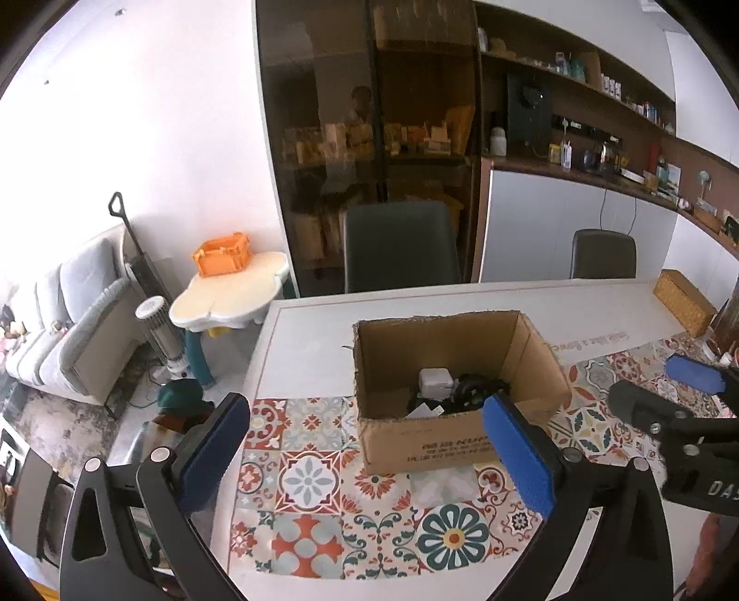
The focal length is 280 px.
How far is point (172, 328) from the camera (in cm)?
124.1
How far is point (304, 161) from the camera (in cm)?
102.1
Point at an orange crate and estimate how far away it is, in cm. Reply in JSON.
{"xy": [224, 254], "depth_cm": 130.9}
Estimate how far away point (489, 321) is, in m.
0.359
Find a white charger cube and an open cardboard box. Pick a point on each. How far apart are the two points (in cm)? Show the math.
White charger cube: pixel (434, 382), depth ≈ 37.9 cm
Open cardboard box: pixel (430, 446), depth ≈ 28.1 cm
Gap across the image ≈ 5.6 cm
Depth gap = 37.9 - 28.1 = 9.8 cm
Total distance = √(gap across the image² + depth gap²) = √(5.6² + 9.8²) = 11.3 cm
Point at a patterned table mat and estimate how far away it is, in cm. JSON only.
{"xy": [324, 486], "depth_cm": 33.2}
